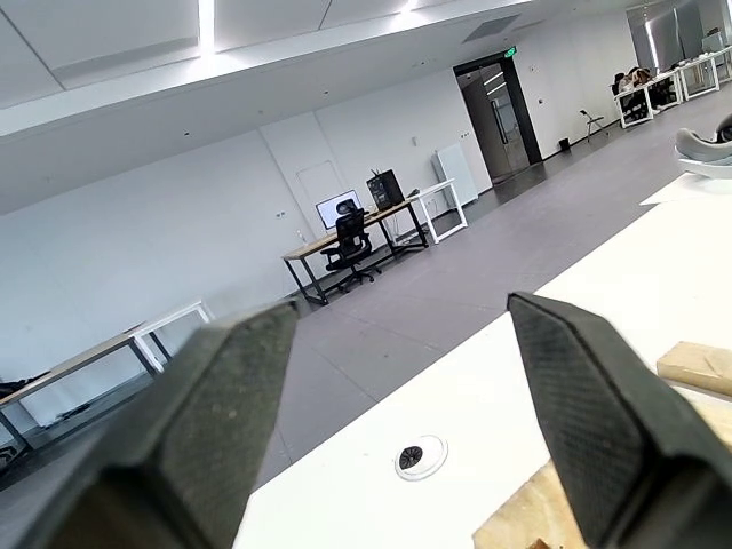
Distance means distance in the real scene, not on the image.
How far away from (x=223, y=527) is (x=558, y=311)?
0.077 metres

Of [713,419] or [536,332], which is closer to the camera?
[536,332]

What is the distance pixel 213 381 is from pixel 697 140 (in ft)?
3.526

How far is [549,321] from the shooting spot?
7.5 centimetres

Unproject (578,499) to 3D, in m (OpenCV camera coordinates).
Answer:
(0.038, 0.040, 0.067)

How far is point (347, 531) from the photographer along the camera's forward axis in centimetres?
33.6

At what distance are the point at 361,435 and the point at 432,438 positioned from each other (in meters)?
0.103

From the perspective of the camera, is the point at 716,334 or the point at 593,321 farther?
the point at 716,334

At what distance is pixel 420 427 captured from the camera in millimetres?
422

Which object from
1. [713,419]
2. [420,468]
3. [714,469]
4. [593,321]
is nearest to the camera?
[714,469]

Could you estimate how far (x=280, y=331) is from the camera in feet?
0.286

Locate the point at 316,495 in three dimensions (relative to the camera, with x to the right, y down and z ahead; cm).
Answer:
(-7.2, 23.1, 39.4)

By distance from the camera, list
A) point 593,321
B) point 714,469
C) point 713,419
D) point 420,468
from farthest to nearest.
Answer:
1. point 420,468
2. point 713,419
3. point 593,321
4. point 714,469

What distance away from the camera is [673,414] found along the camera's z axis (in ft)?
0.169

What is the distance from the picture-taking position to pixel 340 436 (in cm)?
47.1

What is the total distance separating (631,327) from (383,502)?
1.160 ft

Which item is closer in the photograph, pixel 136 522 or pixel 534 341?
pixel 136 522

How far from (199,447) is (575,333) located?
0.070 m

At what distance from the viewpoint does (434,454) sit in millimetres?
376

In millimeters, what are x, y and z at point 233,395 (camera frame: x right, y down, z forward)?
(-28, 19, 66)

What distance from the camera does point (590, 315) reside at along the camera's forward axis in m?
0.072

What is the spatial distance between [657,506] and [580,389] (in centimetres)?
2.0

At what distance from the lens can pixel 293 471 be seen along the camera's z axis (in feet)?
1.467
